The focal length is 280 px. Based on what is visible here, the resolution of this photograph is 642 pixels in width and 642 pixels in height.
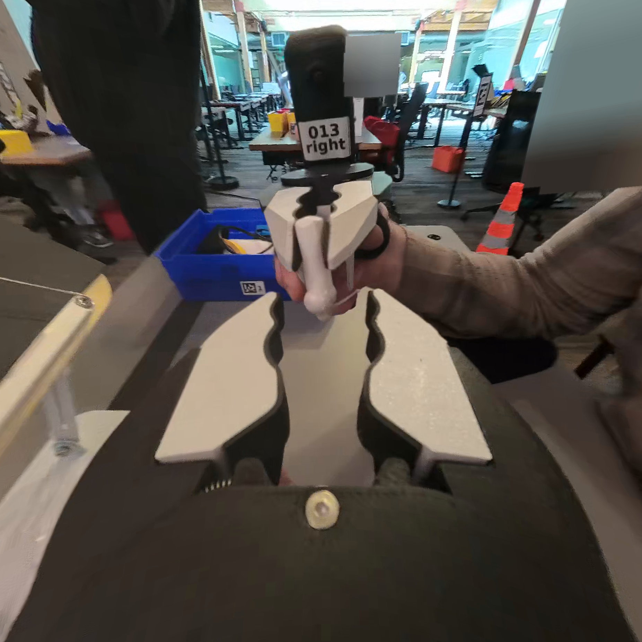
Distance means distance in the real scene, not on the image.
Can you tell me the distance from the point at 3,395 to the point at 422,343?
0.222m

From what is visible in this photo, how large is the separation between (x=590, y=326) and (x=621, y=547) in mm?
229

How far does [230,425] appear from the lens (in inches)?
2.67

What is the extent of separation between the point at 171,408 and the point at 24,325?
0.213 metres

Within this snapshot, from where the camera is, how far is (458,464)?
0.198 ft

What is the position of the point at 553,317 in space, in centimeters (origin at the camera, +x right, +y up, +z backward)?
(29.3, 0.5, -34.9)

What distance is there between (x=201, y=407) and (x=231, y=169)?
5.139 m

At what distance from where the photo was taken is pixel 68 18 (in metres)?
0.599

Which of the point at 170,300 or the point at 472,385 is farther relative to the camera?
the point at 170,300

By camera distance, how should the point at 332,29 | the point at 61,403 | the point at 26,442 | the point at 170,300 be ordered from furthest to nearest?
the point at 170,300 > the point at 26,442 > the point at 61,403 > the point at 332,29

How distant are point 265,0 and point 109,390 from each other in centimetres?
734.2

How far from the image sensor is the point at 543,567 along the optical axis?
0.150ft

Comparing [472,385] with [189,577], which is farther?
[472,385]

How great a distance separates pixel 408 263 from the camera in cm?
29.2

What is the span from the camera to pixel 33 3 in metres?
0.593

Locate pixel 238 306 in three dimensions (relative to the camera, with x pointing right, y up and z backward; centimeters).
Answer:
(-14.9, 2.7, -50.8)

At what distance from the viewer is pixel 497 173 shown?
229.3 centimetres

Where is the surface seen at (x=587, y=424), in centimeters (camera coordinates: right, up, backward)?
(31.4, -12.1, -32.8)

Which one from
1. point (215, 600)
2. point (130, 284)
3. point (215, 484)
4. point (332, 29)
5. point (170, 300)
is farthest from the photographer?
point (130, 284)

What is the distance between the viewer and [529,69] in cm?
474.0

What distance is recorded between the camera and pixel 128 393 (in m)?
0.371

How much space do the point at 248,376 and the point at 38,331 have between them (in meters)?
0.218

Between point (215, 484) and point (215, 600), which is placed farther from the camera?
point (215, 484)
